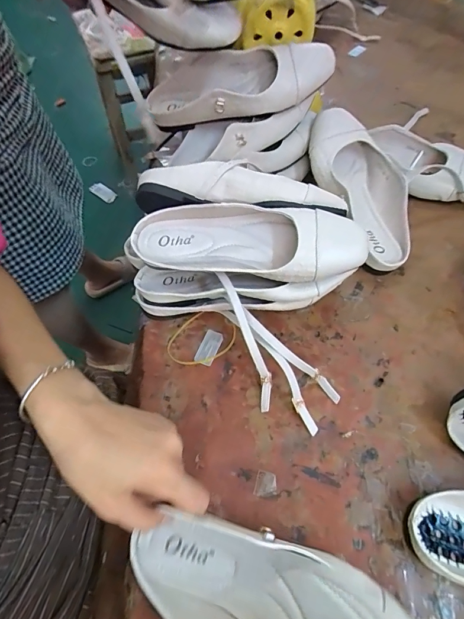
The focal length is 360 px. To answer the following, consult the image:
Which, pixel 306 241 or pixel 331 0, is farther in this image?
pixel 331 0

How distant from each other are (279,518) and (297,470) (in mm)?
42

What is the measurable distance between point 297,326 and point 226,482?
175mm

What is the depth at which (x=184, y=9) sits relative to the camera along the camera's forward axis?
309 mm

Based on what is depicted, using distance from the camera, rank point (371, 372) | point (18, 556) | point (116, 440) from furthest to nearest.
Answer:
1. point (371, 372)
2. point (18, 556)
3. point (116, 440)

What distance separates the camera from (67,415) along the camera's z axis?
0.268m

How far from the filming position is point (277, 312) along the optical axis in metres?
0.414

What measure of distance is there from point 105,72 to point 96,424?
131.7 centimetres

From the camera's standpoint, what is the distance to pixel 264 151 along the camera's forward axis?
0.461 meters

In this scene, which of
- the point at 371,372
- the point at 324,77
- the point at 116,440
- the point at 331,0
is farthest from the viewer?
the point at 331,0

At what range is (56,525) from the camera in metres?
0.326

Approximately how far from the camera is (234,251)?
1.249 ft

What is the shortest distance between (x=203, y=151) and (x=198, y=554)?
471mm

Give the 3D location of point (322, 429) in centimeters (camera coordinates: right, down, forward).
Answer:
(8.6, 11.5, 34.8)

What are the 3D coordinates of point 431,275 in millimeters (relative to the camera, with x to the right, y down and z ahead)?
(238, -41, 433)

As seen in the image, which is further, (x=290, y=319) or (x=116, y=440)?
(x=290, y=319)

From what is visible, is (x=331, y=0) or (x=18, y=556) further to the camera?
(x=331, y=0)

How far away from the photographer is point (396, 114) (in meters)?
0.628

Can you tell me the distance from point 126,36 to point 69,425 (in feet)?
4.484

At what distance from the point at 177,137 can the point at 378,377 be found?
47.4cm

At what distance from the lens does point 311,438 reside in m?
0.342

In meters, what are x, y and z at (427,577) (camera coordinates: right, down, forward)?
(0.154, 0.211, 0.286)

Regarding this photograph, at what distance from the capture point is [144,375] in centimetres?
38.0
